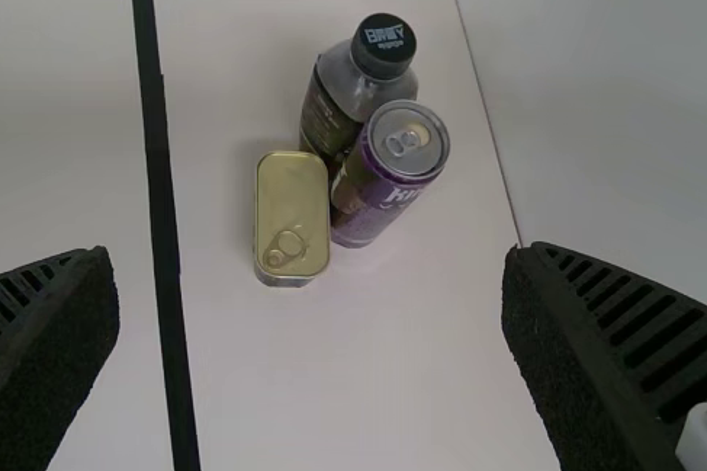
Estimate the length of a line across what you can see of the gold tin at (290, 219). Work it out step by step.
Actual size: about 5.5 cm
Opposite edges: (256, 219), (328, 219)
Size in pixels = 328 - 256 = 72 px
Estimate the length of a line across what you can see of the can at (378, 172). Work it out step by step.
Actual size: about 5.2 cm
Opposite edges: (353, 148), (411, 203)
Size in pixels = sqrt((411 - 353)^2 + (203 - 148)^2) = 80 px
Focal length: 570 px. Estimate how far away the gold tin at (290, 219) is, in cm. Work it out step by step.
Depth = focal length * actual size / size in pixels = 570 * 5.5 / 72 = 43.5 cm
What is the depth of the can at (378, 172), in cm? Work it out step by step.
Depth = focal length * actual size / size in pixels = 570 * 5.2 / 80 = 37.0 cm
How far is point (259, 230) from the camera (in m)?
0.424
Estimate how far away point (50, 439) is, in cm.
8.5
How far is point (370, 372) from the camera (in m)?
0.456
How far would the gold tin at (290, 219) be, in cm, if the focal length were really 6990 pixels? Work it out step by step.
Depth = focal length * actual size / size in pixels = 6990 * 5.5 / 72 = 534.0 cm
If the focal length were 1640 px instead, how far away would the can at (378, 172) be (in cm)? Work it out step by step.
Depth = focal length * actual size / size in pixels = 1640 * 5.2 / 80 = 106.6 cm
